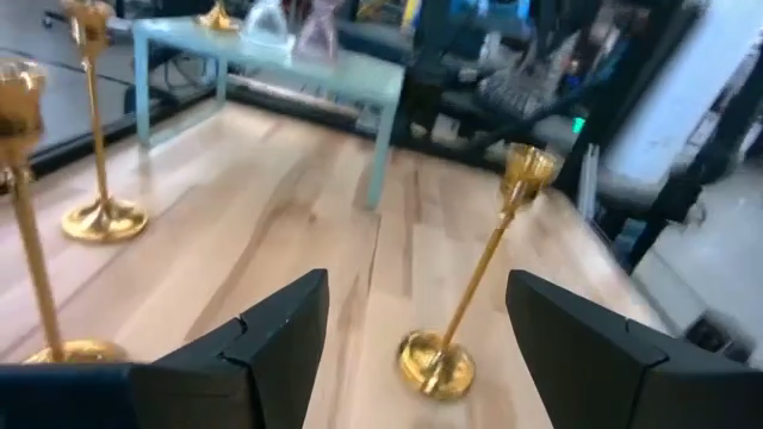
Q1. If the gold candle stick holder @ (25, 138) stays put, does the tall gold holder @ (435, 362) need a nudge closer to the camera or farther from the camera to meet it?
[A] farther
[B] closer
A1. B

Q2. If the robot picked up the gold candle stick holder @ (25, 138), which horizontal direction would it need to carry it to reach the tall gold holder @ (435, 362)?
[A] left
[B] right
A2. B

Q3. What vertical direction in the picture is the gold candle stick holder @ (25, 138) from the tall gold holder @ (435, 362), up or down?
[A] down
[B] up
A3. B

